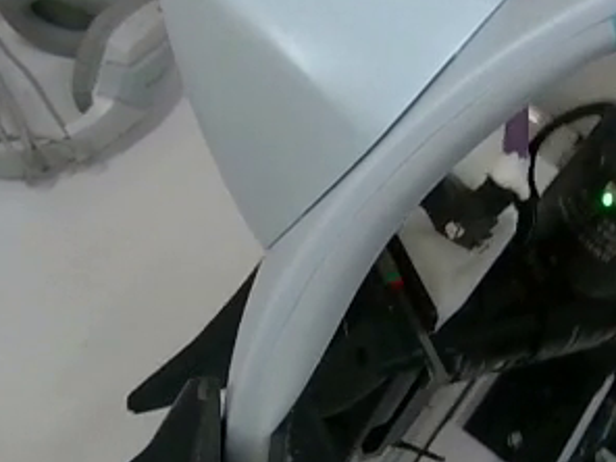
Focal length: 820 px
Q1. Which object has the greater depth, point (423,223) or point (521,415)? Tell me briefly.
A1. point (521,415)

Q2. What's the range from the camera to point (452,48)? Answer in a sentence.
A2. The depth is 103 millimeters.

Q3. Is point (57,406) more distant from the camera than 200 millimeters?
A3. yep

